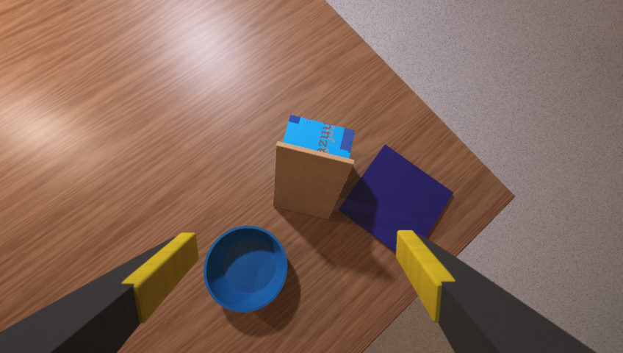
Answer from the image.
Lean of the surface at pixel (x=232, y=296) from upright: 33°
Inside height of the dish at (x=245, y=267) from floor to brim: 2.5 cm
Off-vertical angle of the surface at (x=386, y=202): 90°
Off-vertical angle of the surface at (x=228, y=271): 90°
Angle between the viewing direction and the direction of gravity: 13°
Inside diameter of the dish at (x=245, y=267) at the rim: 8.3 cm
